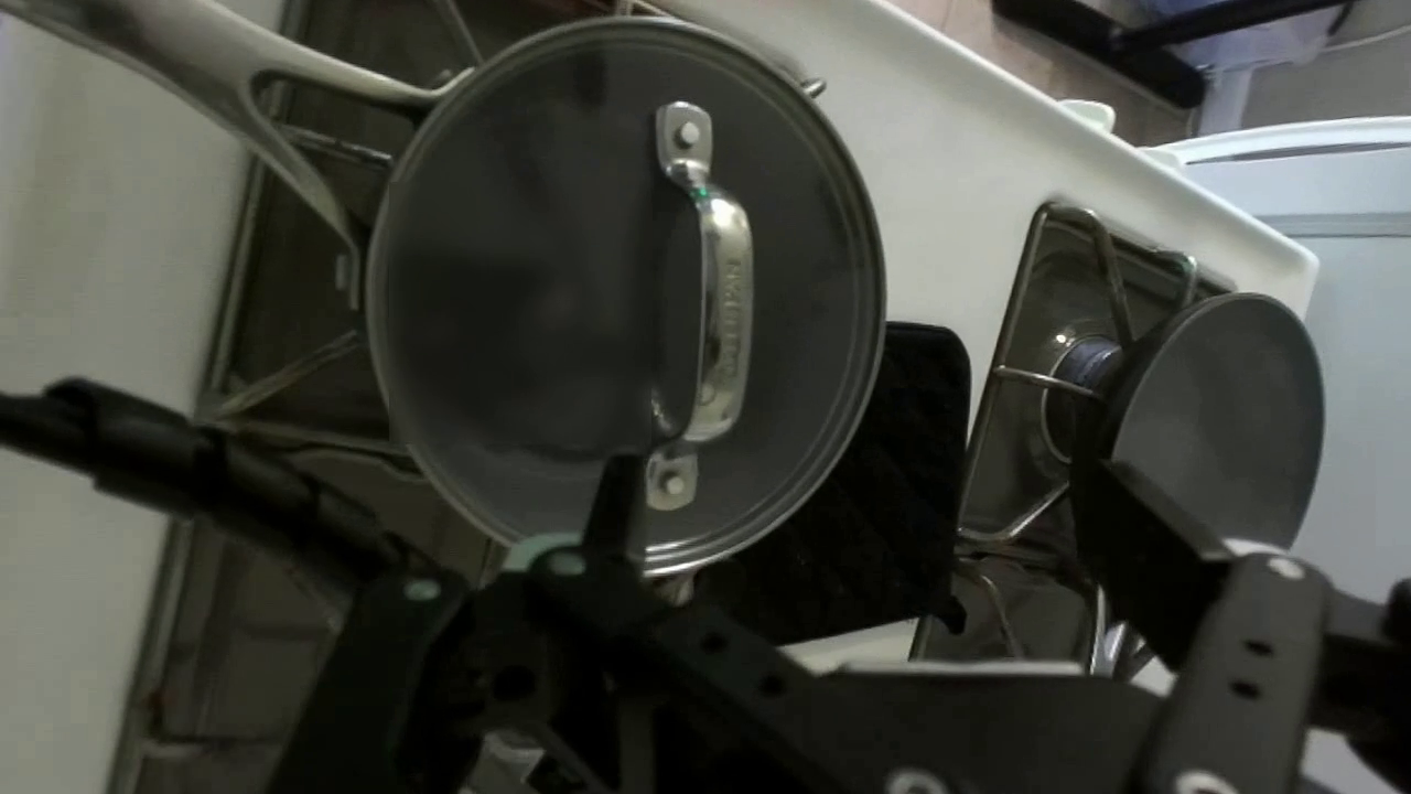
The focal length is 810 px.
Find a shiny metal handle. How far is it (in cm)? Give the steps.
Pixel: (684, 122)
Edges: (696, 107), (725, 431)
Size in the image = sqrt((725 - 696)**2 + (431 - 107)**2) = 325 px
Physical size ~ 9.3 cm
Distance = focal length * physical size / size in the image = 810 * 9.3 / 325 = 23.2 cm
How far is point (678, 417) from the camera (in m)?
0.242
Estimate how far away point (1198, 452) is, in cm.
53.1
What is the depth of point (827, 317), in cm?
28.5
